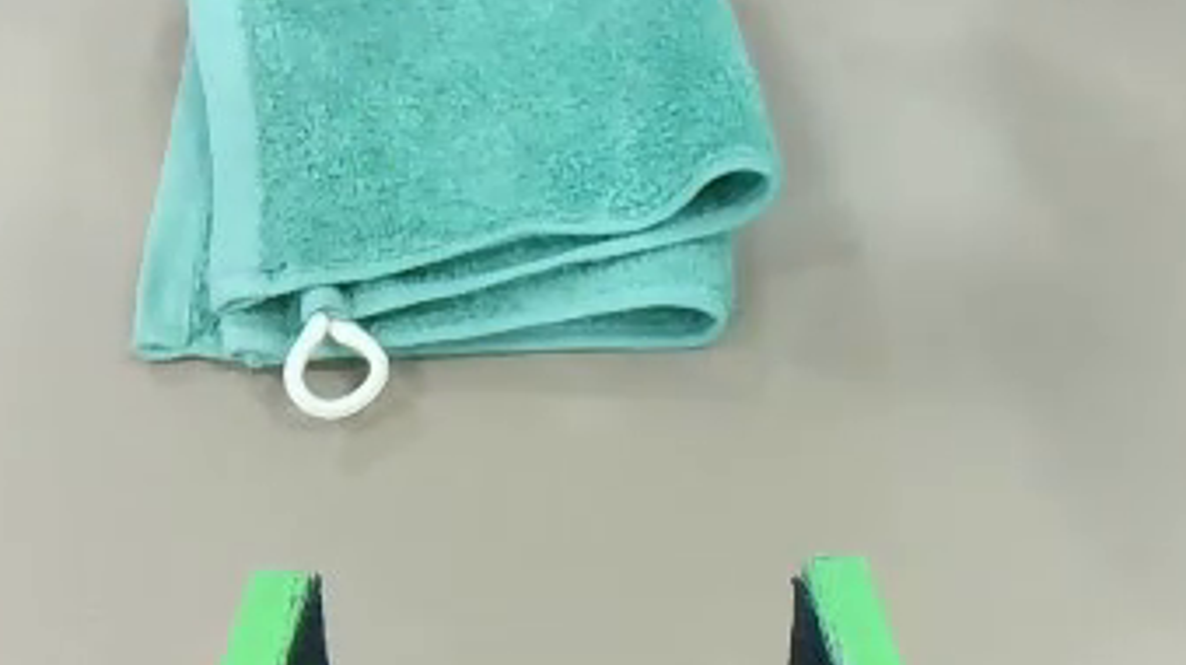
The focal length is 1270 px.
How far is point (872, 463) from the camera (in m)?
0.349
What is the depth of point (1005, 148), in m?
0.415
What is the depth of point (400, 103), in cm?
40.9
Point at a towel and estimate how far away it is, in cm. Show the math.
Pixel: (474, 131)
Edge pixels: (171, 144), (765, 117)
Span in pixels = √((765 − 171)² + (144 − 117)²) = 595 px
Physical span ≈ 19.9 cm
Distance = focal length × physical span / span in pixels = 1270 × 19.9 / 595 = 42.5 cm
